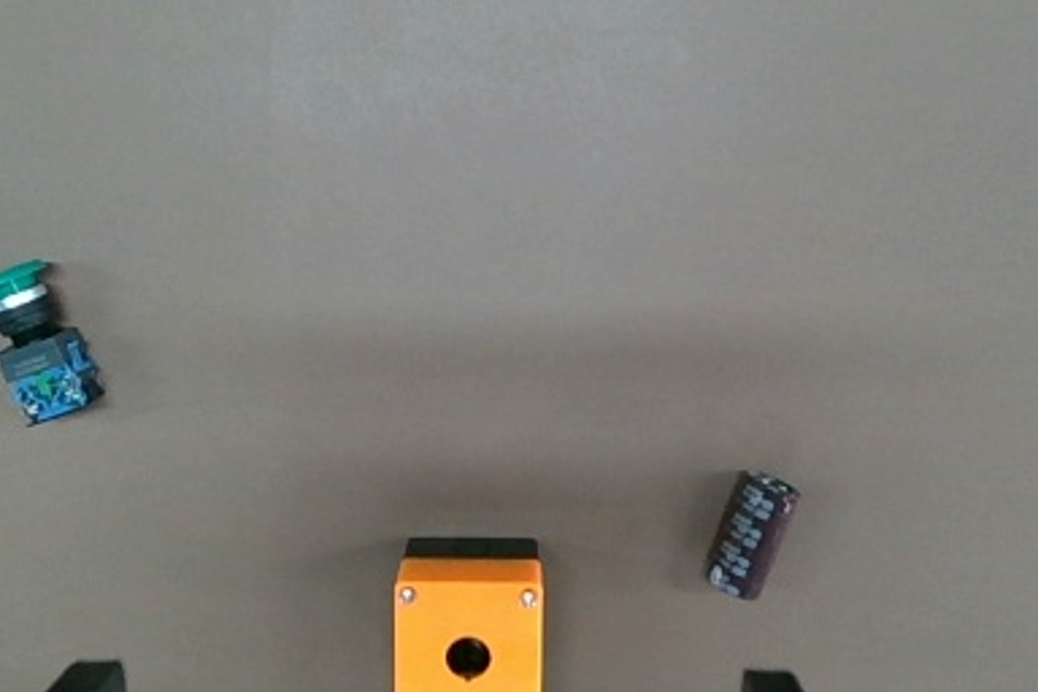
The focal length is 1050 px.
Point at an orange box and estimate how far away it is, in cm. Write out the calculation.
Pixel: (471, 596)
Edge pixels: (396, 635), (541, 635)
Size in the image = 541 - 396 = 145 px
Actual size ≈ 7.1 cm
Depth = focal length · actual size / size in the image = 1050 · 7.1 / 145 = 51.4 cm
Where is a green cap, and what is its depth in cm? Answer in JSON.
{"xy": [9, 282], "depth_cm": 51.0}
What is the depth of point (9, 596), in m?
0.57
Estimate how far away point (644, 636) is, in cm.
57.4
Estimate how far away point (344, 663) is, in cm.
57.5
